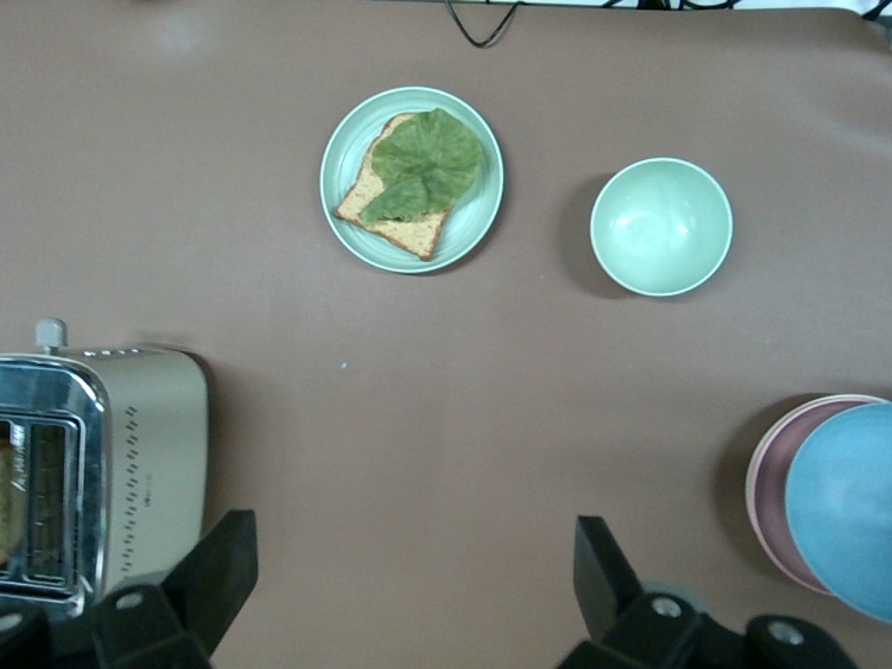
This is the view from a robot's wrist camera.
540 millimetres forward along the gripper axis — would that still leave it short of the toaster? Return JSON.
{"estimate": false}

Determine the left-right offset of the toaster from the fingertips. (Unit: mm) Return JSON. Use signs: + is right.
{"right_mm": -288}

